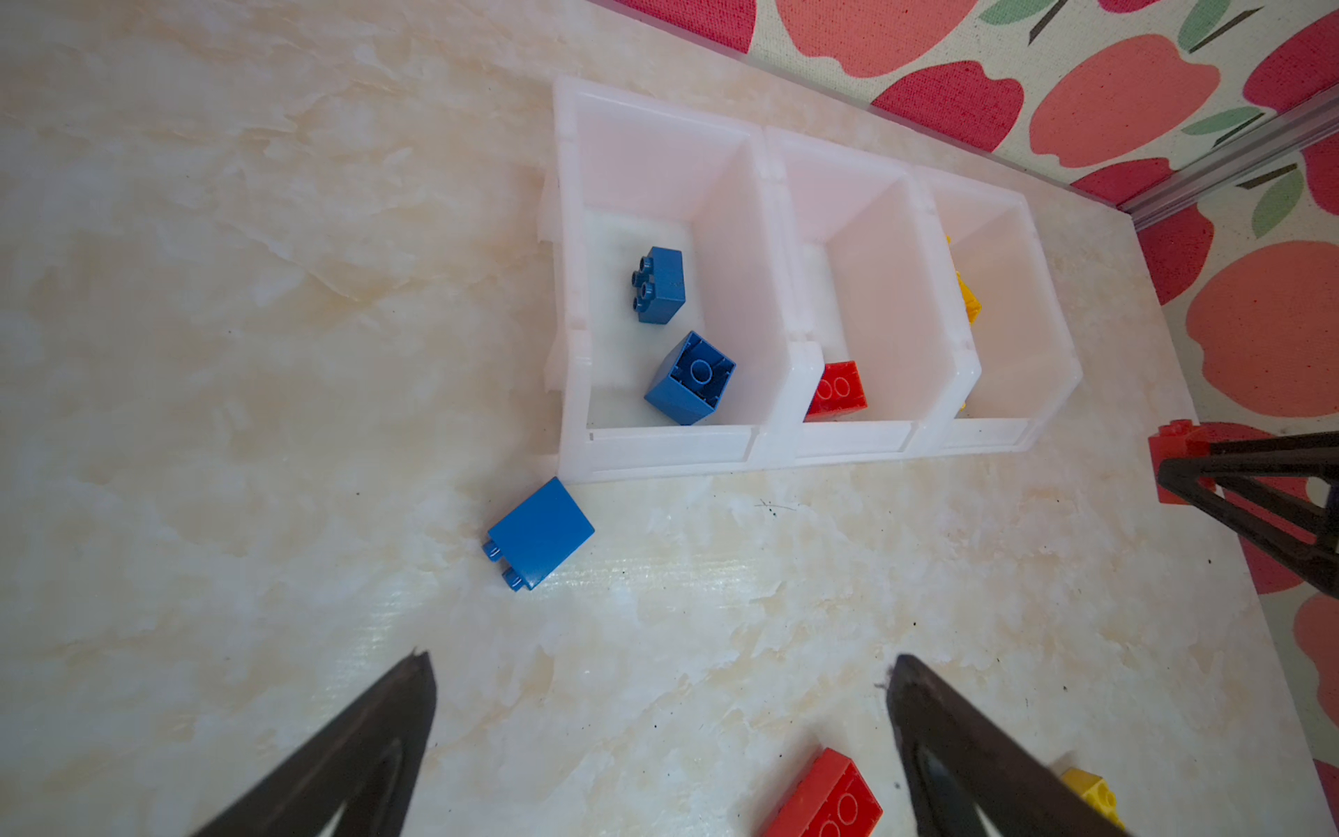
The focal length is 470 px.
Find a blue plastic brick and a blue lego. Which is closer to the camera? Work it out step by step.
Blue plastic brick: at (546, 527), depth ≈ 21.9 cm
Blue lego: at (657, 280), depth ≈ 27.4 cm
Depths: 21.9 < 27.4
Answer: blue plastic brick
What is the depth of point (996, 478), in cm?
38.7
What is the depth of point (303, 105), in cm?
25.9
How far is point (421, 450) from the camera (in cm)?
23.6
